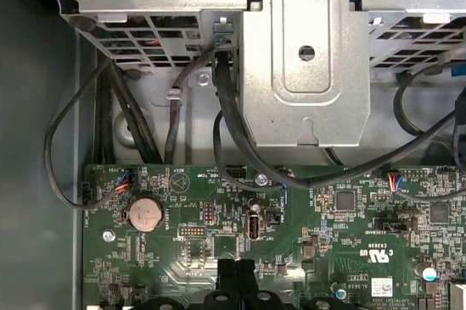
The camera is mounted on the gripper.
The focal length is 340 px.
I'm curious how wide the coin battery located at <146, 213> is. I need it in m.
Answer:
Somewhere near 0.023 meters.
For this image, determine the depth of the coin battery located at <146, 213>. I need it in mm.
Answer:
Roughly 203 millimeters.
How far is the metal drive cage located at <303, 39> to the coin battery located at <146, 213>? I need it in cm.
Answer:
Approximately 13.4 centimeters.
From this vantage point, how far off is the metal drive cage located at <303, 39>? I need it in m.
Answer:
It's 0.128 meters away.
